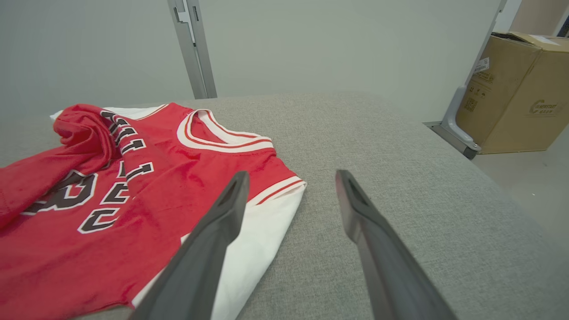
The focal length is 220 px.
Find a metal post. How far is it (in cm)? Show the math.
Pixel: (191, 49)
Opposite edges: (181, 50), (206, 45)
Span in pixels = sqrt((206 - 181)^2 + (50 - 45)^2) = 25 px
Physical span: about 7.0 cm
Distance from the camera = focal length * physical span / span in pixels = 220 * 7.0 / 25 = 61.6 cm
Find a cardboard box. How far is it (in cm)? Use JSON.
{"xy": [515, 94], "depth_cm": 75.2}
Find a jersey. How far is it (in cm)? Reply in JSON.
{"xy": [134, 187], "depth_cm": 19.1}
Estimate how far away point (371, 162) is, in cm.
26.2
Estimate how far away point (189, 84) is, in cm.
64.0
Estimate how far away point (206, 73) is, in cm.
63.6
